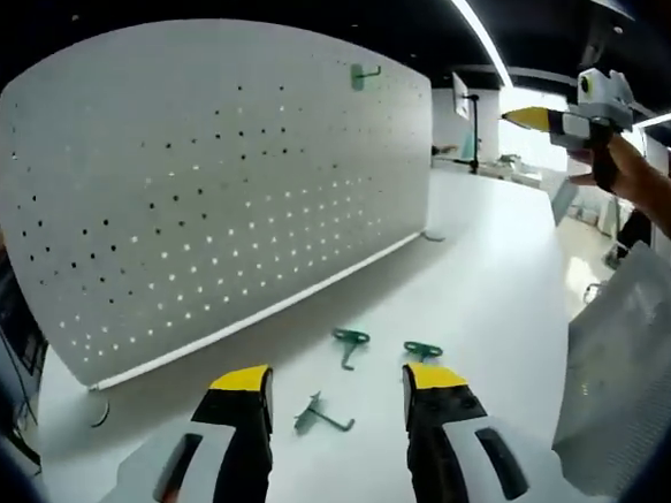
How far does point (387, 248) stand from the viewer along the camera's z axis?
471mm

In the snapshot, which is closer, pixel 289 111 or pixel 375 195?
pixel 289 111

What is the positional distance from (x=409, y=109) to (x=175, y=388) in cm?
55.9

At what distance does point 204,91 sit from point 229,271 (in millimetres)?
197

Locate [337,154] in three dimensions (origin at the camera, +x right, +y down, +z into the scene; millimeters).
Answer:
(3, -131, 315)

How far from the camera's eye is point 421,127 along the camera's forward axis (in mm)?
437

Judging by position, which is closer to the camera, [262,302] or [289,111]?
[289,111]

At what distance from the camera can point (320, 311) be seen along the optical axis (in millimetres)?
324

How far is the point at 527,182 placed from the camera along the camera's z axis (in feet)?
7.756

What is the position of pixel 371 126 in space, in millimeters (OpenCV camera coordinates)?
(55, -194, 340)

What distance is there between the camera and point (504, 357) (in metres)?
0.217

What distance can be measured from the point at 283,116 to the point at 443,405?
0.289m

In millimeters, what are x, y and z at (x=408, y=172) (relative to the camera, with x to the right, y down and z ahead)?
(142, -155, 447)

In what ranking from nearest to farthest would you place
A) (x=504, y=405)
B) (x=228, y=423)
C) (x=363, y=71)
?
(x=228, y=423) < (x=504, y=405) < (x=363, y=71)

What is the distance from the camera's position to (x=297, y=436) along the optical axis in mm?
164

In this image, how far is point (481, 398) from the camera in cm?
17.7

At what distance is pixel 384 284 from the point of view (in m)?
0.377

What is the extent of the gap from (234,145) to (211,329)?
0.214m

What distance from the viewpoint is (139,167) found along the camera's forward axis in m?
0.158

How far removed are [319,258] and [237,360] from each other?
181 mm

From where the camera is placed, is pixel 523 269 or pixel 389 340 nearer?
pixel 389 340

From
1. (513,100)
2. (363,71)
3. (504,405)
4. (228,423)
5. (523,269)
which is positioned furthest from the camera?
(513,100)

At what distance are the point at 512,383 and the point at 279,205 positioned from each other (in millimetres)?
337
